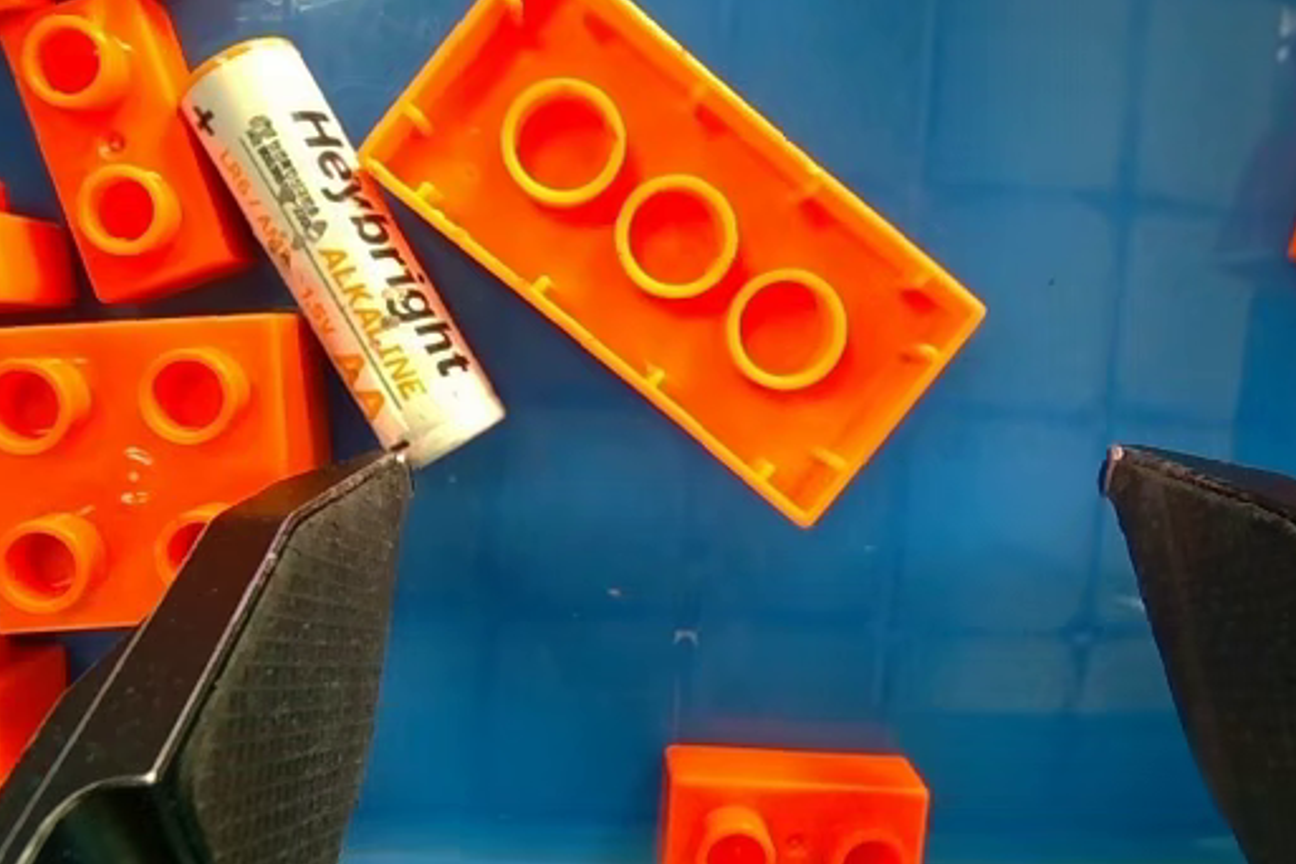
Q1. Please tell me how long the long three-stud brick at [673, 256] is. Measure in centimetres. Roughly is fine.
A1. 7

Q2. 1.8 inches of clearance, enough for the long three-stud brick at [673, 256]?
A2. Yes.

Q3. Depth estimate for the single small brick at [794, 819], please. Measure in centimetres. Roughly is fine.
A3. 12

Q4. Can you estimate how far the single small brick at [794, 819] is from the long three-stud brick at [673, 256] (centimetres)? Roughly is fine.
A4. 7

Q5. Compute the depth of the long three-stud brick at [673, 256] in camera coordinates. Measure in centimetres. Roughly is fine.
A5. 12

